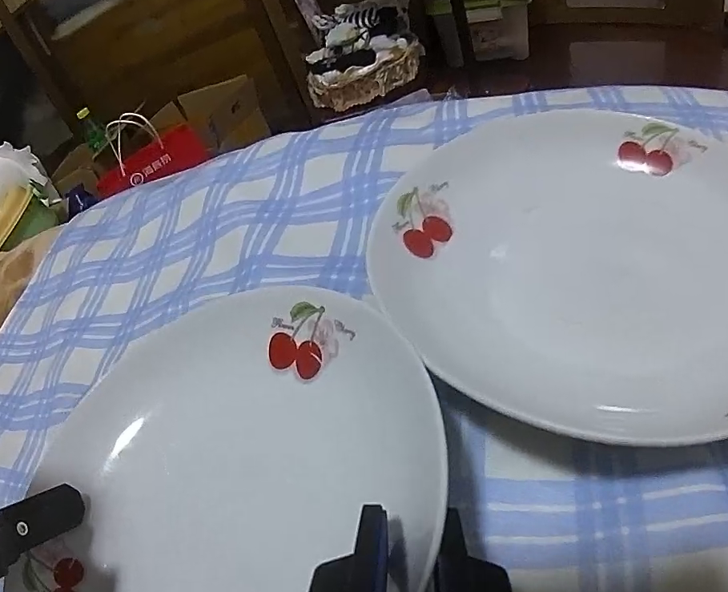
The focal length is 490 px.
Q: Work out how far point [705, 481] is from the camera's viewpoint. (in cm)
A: 11.6 centimeters.
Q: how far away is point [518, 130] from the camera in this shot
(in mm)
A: 235 millimeters.
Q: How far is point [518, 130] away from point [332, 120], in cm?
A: 100.4 centimeters.
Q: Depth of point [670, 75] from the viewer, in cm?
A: 120.8 centimeters.
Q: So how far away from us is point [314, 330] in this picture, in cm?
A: 18.3 centimeters.
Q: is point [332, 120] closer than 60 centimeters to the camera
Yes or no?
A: No.
